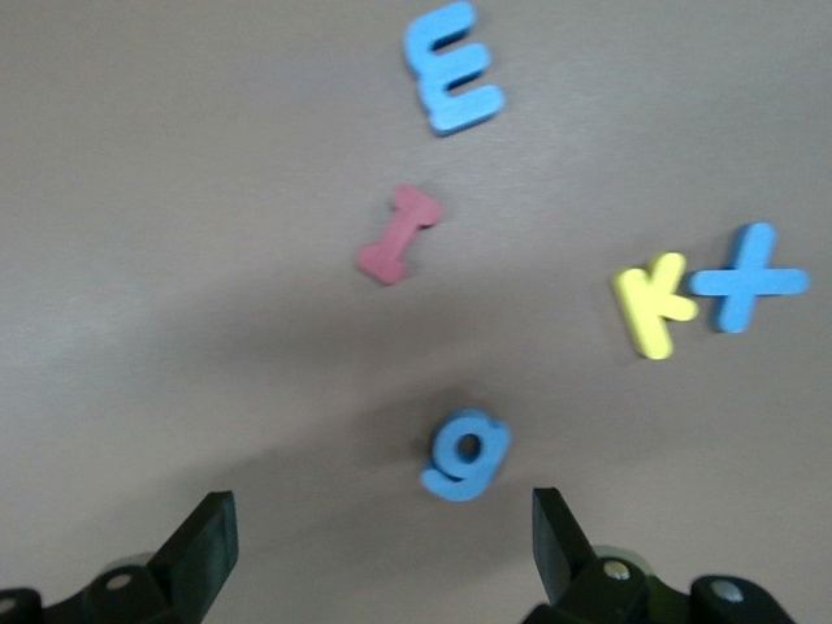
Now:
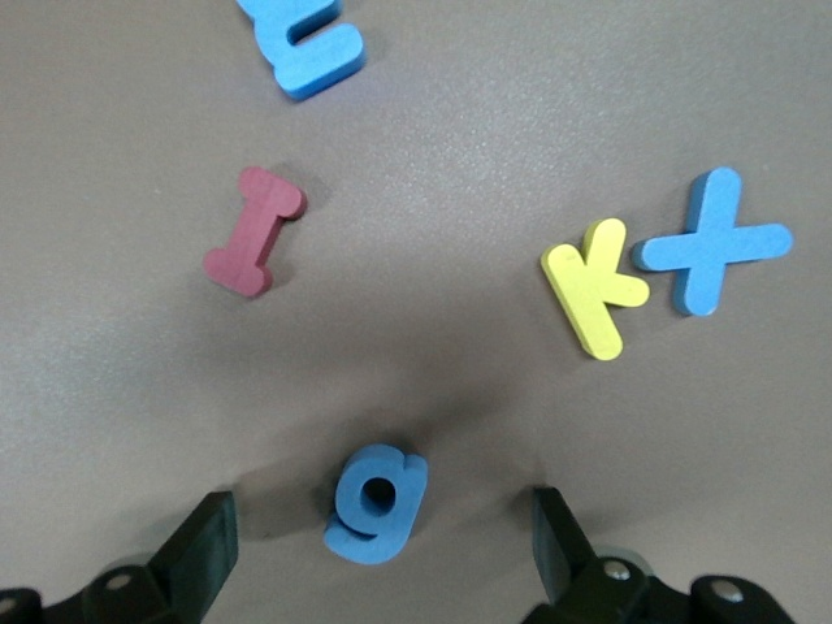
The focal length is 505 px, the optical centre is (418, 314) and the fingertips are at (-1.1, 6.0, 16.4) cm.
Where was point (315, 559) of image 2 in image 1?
[411, 494]
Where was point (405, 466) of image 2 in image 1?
[492, 427]
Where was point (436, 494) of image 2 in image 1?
[511, 452]
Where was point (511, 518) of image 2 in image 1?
[570, 474]
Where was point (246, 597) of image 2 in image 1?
[351, 520]
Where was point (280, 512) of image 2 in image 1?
[387, 455]
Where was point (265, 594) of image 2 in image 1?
[367, 519]
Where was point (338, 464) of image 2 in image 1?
[437, 422]
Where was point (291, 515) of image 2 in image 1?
[396, 458]
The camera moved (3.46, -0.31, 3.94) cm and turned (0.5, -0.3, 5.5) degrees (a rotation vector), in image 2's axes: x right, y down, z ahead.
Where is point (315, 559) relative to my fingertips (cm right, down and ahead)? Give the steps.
Match in image 1: (411, 494)
Lens distortion: small
Without the rotation = (411, 494) rotated by (-0.5, 0.3, -5.5) degrees = (431, 499)
Shift in x = 431 − 315 = 116 px
Pixels from centre = 431 − 418 = 13 px
Depth = (focal length × move right − pixels from centre × move ahead) / shift = (505 × 3.46 − 13 × 3.94) / 116 = (1747.3 − 51.22) / 116 = 1696.08 / 116 = 14.6 cm
Right of the camera = (x − centre x) × depth / focal length = (315 − 418) × 14.6 / 505 = -3.0 cm
Down from the camera = (y − centre y) × depth / focal length = (559 − 314) × 14.6 / 505 = 7.1 cm
From the fingertips = (right, down, depth) − fingertips = (-3.0, 7.1, 14.6) − (-1.1, 6.0, 16.4) = (-1.9, 1.1, -1.8) cm
Between the fingers? maybe
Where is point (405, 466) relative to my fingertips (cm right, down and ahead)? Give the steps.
Match in image 1: (492, 427)
Lens distortion: small
Without the rotation = (492, 427) rotated by (-0.5, 0.3, -5.5) degrees = (506, 424)
Shift in x = 506 − 405 = 101 px
Pixels from centre = 506 − 418 = 88 px
Depth = (focal length × move right − pixels from centre × move ahead) / shift = (505 × 3.46 − 88 × 3.94) / 101 = (1747.3 − 346.72) / 101 = 1400.58 / 101 = 13.9 cm
Right of the camera = (x − centre x) × depth / focal length = (405 − 418) × 13.9 / 505 = -0.4 cm
Down from the camera = (y − centre y) × depth / focal length = (466 − 314) × 13.9 / 505 = 4.2 cm
From the fingertips = (right, down, depth) − fingertips = (-0.4, 4.2, 13.9) − (-1.1, 6.0, 16.4) = (0.7, -1.8, -2.5) cm
Between the fingers? no
